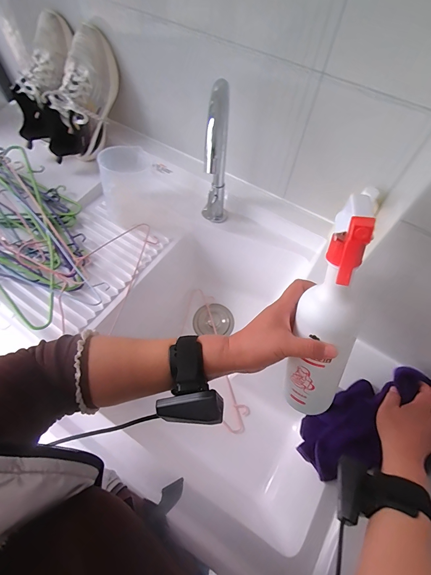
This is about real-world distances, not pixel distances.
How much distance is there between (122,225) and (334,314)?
0.519 m

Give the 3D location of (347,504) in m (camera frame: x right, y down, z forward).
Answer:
(0.156, 0.257, 0.349)

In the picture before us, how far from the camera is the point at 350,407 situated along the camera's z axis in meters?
0.468

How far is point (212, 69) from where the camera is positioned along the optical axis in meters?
1.004

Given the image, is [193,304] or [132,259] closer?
[132,259]

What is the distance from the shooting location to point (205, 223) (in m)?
0.723

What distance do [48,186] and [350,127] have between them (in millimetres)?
695

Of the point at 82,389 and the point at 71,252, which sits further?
the point at 71,252

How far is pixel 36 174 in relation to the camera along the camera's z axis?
700 millimetres

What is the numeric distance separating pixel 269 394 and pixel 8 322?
0.627 metres

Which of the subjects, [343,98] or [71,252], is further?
[71,252]

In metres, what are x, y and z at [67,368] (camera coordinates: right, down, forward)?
(-0.159, 0.087, 0.315)

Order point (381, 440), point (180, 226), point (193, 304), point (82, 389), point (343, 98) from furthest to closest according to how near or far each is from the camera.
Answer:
point (193, 304) > point (180, 226) > point (343, 98) > point (381, 440) > point (82, 389)

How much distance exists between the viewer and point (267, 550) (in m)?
0.489

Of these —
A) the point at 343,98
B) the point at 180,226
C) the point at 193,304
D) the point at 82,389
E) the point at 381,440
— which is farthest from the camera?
the point at 193,304

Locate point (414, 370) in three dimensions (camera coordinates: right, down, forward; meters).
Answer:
(0.312, 0.129, 0.461)

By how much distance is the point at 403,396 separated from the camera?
431 millimetres

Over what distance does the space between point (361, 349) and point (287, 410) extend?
0.883 ft

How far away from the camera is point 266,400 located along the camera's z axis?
2.295 feet

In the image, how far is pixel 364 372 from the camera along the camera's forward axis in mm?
491

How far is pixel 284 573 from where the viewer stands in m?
0.462

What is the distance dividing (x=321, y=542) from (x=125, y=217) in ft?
2.196

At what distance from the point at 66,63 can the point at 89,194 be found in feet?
0.917
